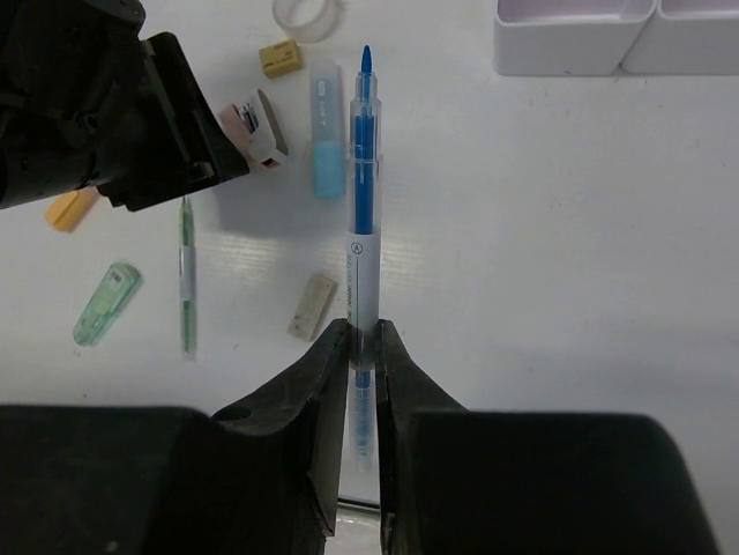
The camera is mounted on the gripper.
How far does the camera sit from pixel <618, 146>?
around 0.337 m
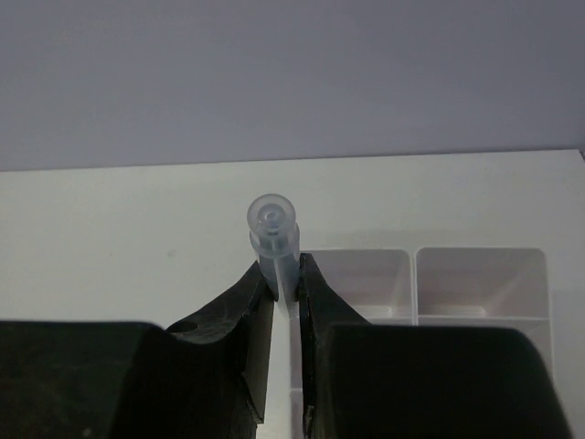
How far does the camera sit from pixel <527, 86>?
around 0.386 m
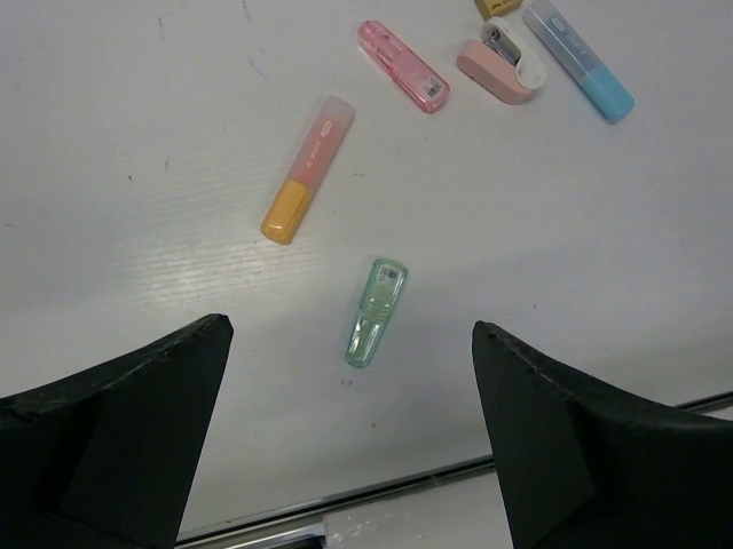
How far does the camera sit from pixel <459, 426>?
around 0.356 m
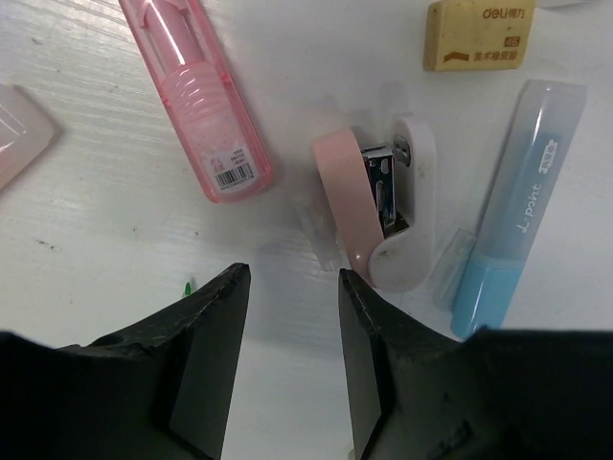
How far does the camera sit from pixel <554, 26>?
around 0.138 m
